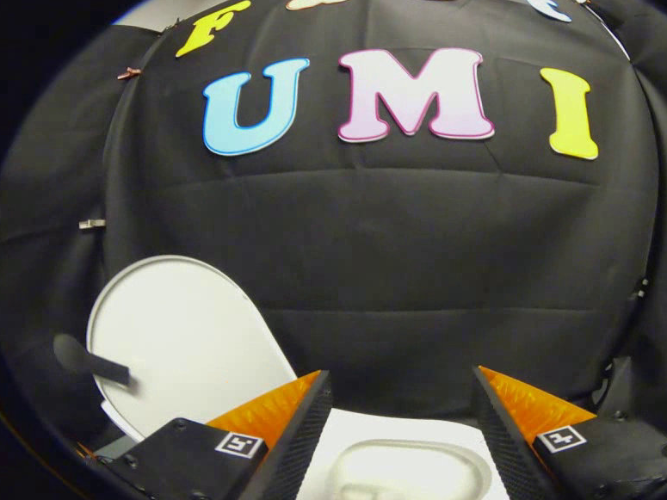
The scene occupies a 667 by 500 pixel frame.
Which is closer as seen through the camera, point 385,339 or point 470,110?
point 470,110

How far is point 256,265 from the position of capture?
741mm

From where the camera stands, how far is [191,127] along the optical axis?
2.285 feet

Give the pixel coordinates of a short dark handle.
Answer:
(90,361)

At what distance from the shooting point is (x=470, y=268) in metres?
0.612

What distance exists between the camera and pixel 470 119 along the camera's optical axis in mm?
530

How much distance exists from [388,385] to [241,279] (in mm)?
557

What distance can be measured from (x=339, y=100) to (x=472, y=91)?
0.317 m

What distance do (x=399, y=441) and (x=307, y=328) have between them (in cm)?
42.0

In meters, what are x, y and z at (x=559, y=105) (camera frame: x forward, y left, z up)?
(0.447, -0.530, 0.444)

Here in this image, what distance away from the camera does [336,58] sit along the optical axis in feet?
1.870

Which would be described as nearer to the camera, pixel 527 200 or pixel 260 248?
pixel 527 200

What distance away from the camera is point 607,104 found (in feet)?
1.268

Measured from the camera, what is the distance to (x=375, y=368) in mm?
738

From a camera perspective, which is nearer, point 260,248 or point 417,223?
point 417,223

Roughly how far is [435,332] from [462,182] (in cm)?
44.0

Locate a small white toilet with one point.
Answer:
[406,480]

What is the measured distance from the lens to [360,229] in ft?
2.153

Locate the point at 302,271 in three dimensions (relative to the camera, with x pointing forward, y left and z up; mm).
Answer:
(714, 80, -61)
